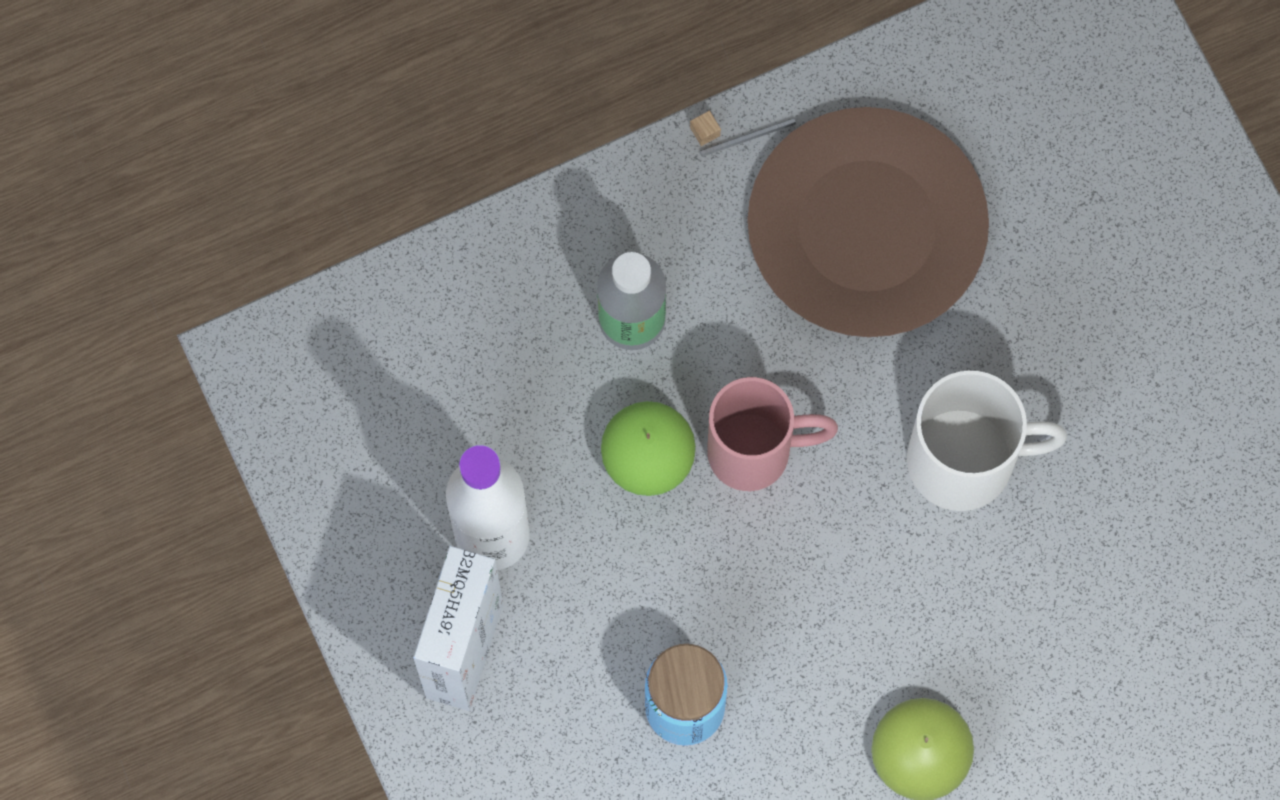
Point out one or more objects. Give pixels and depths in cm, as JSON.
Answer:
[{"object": "jar", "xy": [685, 694], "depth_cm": 284.5}, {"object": "plate", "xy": [868, 222], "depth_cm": 305.8}]

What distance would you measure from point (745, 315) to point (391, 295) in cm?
29.0

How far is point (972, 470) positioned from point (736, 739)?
29.0 cm

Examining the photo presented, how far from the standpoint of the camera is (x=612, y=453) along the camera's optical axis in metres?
2.952

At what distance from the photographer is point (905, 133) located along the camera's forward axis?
10.066 feet

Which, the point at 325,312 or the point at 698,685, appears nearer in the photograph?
the point at 698,685

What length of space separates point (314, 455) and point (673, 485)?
11.60 inches

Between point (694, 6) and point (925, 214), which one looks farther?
point (694, 6)

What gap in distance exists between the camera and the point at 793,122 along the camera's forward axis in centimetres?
307.9

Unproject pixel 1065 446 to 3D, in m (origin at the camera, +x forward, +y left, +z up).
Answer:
(3.013, -0.344, -0.038)

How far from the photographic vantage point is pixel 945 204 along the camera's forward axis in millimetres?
3057

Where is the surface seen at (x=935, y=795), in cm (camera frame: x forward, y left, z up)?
(289.3, -22.9, -30.7)

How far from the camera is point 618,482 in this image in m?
2.964

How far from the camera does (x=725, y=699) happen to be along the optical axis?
2878 mm

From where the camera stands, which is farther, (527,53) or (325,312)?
(527,53)

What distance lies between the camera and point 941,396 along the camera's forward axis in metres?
2.954

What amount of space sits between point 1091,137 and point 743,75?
93.0 cm

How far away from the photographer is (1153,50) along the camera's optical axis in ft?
10.171
